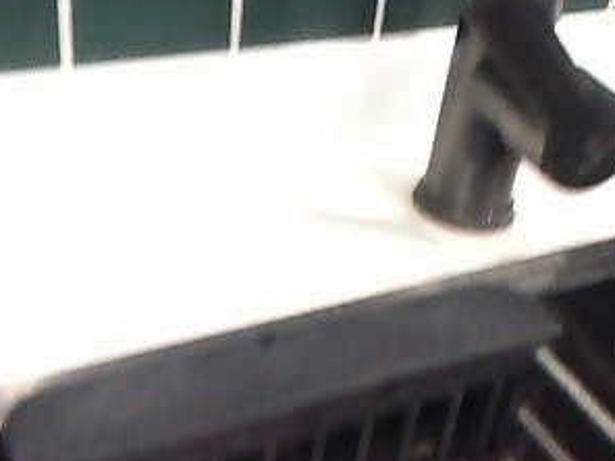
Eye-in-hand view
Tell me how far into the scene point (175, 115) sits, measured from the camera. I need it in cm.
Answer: approx. 42.4 centimetres
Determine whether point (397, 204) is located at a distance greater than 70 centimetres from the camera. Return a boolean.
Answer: false
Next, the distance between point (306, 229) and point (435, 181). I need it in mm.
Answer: approx. 65 millimetres
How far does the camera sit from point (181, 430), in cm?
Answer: approx. 31.0 centimetres
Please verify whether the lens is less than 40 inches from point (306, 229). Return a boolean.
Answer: true
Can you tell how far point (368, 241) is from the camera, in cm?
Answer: approx. 41.8 centimetres
